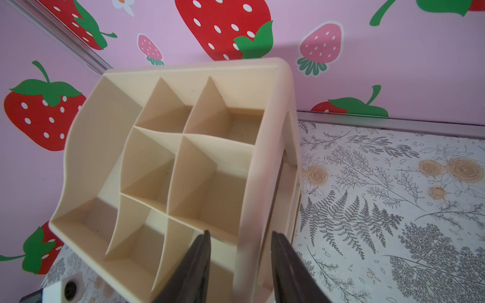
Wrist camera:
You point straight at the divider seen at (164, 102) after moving 7.4 cm left and 5.1 cm up.
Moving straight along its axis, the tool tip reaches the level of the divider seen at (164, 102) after 10.3 cm.
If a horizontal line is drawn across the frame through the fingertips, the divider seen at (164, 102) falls above it.
